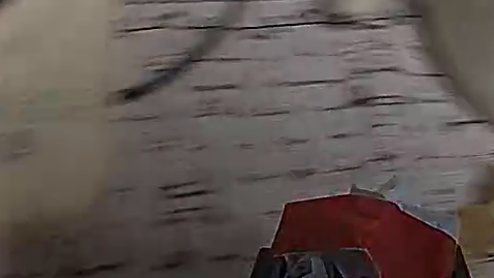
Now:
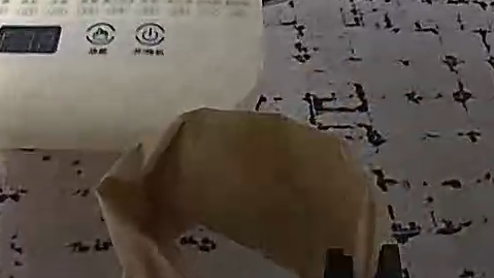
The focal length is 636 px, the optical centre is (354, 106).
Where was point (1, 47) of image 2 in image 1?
out of view
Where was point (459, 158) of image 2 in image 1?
hidden
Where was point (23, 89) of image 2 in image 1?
out of view
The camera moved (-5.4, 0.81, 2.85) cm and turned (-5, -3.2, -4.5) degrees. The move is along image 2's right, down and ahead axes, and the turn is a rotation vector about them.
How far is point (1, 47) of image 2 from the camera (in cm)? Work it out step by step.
Same point in image 1: out of view, so can't triangulate
Estimated depth ~ 19.5 cm
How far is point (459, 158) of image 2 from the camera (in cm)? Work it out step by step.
Same point in image 1: hidden, so can't triangulate
Estimated depth ~ 24.6 cm
